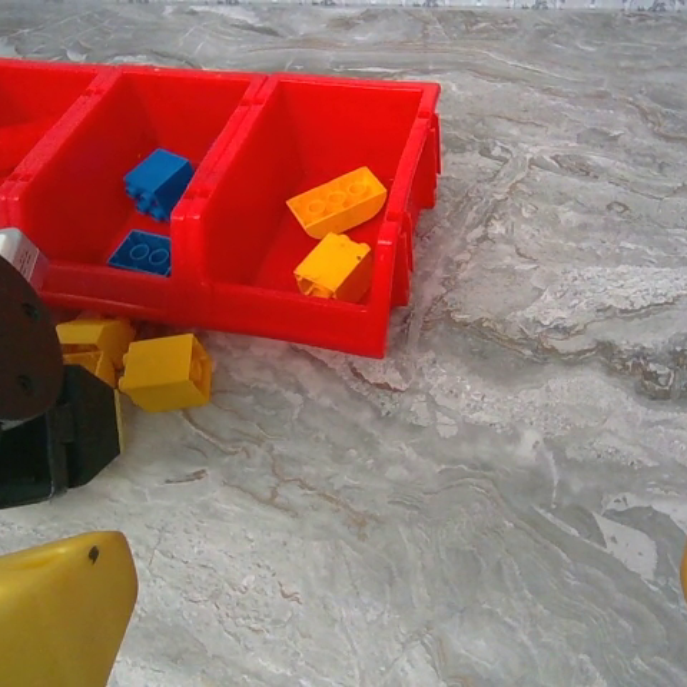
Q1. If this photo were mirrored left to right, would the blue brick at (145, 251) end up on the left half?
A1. No.

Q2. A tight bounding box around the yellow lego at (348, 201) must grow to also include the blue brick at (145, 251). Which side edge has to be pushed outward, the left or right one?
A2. Left.

